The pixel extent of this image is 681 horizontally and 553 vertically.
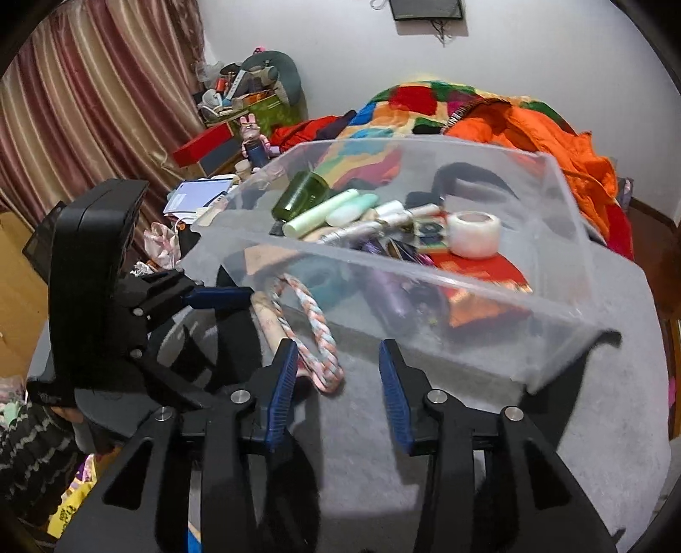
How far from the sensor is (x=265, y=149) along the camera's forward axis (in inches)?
42.76

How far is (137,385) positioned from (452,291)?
0.142 metres

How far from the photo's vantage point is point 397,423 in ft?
0.260

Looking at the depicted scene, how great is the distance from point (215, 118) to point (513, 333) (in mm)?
2092

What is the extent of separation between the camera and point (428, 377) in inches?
5.53

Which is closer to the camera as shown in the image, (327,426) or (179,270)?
(327,426)

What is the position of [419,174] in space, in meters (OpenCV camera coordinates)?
(0.077, -0.100, 0.219)

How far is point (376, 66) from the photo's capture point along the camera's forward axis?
122.4 cm

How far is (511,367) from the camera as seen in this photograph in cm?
11.2

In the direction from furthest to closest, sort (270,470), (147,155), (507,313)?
1. (147,155)
2. (270,470)
3. (507,313)

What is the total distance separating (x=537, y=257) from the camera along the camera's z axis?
0.163m

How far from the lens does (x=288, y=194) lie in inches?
9.53

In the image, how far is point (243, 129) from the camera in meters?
1.031

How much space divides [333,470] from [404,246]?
155 millimetres

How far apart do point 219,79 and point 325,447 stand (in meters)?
2.282

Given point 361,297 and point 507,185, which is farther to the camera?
point 507,185

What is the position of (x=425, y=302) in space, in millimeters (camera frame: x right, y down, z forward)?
(38, 8, 107)

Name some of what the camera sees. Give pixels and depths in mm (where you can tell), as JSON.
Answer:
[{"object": "purple bottle", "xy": [387, 294], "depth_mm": 117}, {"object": "orange jacket", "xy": [553, 141]}, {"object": "braided rope ring", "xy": [315, 328]}, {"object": "patchwork quilt", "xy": [409, 106], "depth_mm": 633}]
